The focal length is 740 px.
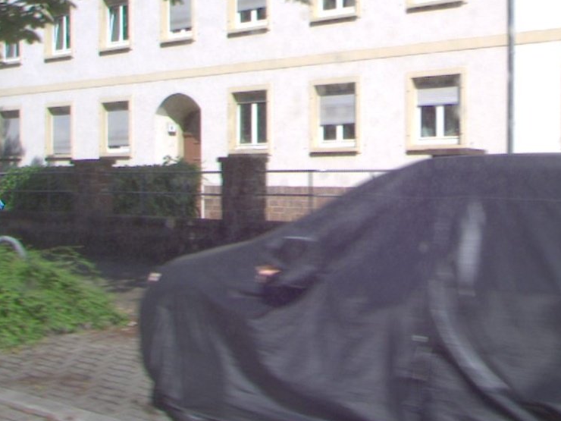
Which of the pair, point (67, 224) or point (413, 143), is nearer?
point (67, 224)

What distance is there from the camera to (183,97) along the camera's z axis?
21.2 meters

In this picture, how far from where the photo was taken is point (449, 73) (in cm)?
1546

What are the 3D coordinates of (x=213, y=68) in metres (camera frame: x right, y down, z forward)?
(-1.70, -3.62, 20.10)

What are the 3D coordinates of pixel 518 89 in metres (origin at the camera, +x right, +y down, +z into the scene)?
(4.81, -2.34, 14.40)

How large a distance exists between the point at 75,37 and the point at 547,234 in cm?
2257

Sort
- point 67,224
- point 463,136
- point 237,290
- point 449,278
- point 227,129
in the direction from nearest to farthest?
point 449,278
point 237,290
point 67,224
point 463,136
point 227,129

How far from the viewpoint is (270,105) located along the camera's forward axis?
1878 centimetres

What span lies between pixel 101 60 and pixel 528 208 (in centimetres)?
2126

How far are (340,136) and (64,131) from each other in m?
10.8

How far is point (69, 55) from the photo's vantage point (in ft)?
79.4

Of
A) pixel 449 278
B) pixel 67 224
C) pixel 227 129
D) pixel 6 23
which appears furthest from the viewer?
pixel 227 129

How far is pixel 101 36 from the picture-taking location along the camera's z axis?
2309cm

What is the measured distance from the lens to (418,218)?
147 inches

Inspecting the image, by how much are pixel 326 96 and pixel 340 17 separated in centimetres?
184

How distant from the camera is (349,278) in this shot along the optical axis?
394 centimetres

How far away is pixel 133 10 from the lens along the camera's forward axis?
2208 centimetres

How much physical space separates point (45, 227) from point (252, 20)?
7904 mm

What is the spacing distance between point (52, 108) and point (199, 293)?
21.9 metres

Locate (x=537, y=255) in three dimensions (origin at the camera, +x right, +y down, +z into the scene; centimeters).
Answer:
(118, 20, 328)

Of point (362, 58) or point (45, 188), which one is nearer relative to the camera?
point (45, 188)

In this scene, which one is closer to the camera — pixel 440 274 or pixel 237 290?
pixel 440 274

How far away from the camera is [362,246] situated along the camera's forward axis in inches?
154
